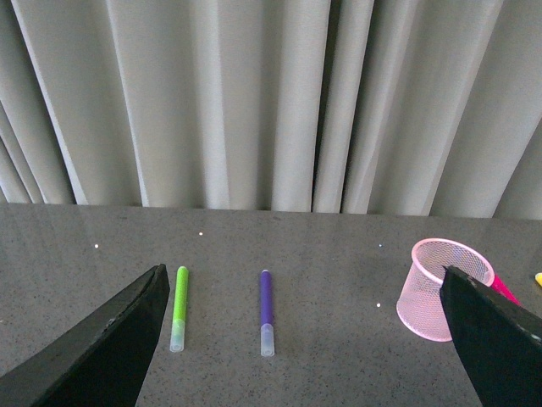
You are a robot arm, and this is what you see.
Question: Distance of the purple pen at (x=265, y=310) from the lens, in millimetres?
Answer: about 441 mm

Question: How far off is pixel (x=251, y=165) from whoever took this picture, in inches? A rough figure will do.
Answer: about 25 in

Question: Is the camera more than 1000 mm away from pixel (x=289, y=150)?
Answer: no

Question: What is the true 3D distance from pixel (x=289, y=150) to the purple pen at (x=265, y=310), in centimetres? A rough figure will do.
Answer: about 29 cm

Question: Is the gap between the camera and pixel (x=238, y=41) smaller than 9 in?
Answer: no

